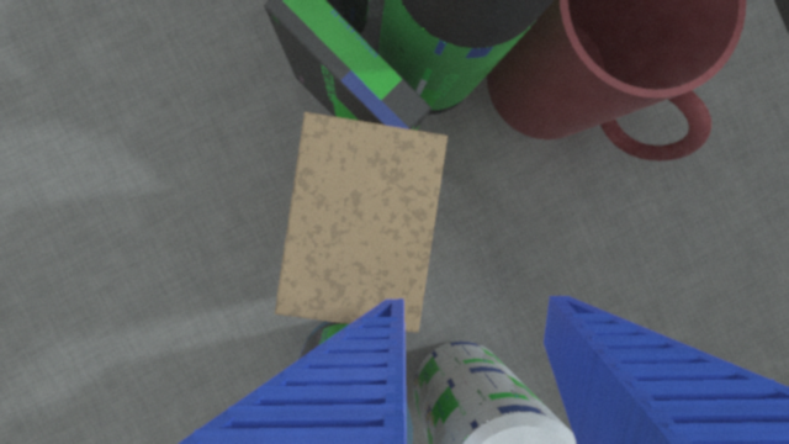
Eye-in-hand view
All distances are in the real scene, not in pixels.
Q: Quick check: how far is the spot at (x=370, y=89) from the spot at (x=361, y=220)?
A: around 76 mm
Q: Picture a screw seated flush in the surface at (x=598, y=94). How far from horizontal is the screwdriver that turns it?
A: around 0 degrees
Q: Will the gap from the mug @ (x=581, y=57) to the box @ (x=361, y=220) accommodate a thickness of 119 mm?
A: no
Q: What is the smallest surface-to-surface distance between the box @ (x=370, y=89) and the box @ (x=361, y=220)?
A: around 4 mm
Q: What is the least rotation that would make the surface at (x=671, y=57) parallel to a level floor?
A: around 90 degrees
